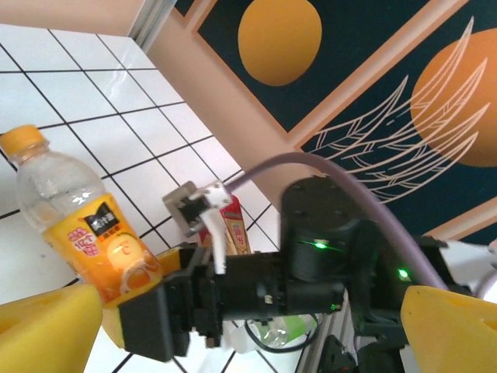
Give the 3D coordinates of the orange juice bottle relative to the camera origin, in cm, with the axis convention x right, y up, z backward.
(-13.9, -1.0, -23.3)
